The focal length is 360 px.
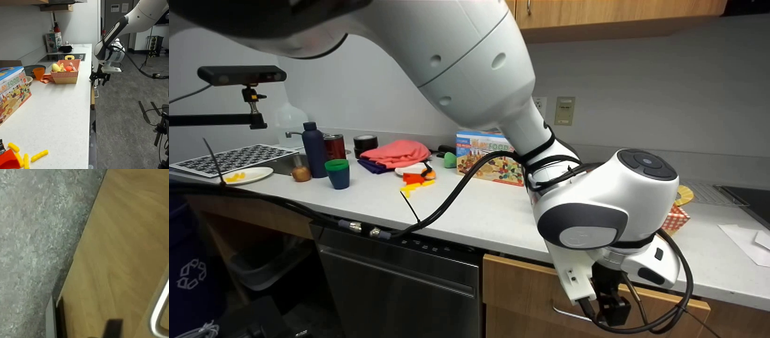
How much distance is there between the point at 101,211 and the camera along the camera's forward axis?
2.467ft

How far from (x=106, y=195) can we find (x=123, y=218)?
0.187 meters

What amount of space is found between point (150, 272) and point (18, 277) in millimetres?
646

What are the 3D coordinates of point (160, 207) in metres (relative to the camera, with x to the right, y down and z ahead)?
(0.096, -0.058, 0.450)

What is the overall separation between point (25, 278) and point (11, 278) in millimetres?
35

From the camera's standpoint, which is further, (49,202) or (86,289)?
(49,202)

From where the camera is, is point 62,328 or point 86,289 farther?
point 62,328

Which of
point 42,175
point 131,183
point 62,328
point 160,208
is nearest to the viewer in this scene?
point 160,208

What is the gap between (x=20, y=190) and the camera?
937 mm

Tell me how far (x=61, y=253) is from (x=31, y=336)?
0.270 m

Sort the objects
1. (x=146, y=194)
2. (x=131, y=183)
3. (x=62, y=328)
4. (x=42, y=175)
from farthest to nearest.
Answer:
1. (x=42, y=175)
2. (x=62, y=328)
3. (x=131, y=183)
4. (x=146, y=194)

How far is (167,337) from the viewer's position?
0.233 meters

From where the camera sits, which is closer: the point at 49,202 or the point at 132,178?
the point at 132,178

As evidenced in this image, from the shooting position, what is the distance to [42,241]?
98.1 cm

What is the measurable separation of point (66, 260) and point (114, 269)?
0.465m

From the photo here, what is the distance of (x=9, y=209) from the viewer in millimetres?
949

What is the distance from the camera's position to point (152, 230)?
17.73 inches

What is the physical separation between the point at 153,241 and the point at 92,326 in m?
0.195

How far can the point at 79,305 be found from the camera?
26.43 inches

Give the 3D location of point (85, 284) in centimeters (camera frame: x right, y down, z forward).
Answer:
(0.3, 5.9, 68.4)

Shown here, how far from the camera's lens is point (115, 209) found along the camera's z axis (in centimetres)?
65.4

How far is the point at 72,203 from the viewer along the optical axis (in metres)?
0.955

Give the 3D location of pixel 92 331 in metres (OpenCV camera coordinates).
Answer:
(0.012, 0.120, 0.545)
